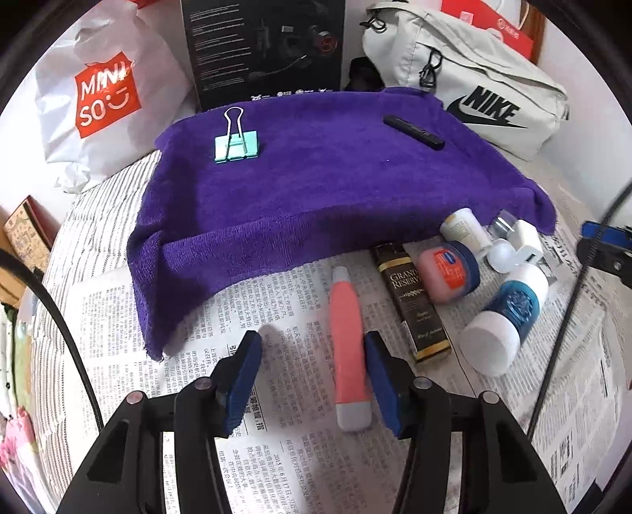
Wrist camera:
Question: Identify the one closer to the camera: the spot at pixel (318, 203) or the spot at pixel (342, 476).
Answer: spot at pixel (342, 476)

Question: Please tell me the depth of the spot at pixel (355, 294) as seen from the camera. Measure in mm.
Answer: 130

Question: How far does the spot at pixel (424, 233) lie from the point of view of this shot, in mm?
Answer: 152

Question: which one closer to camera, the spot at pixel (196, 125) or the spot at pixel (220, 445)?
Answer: spot at pixel (220, 445)

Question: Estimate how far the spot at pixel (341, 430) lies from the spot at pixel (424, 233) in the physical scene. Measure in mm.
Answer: 132

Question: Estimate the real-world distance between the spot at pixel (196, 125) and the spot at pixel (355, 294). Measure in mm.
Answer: 244

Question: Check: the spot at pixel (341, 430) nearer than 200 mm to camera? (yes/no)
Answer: yes

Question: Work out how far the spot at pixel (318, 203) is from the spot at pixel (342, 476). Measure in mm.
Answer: 170

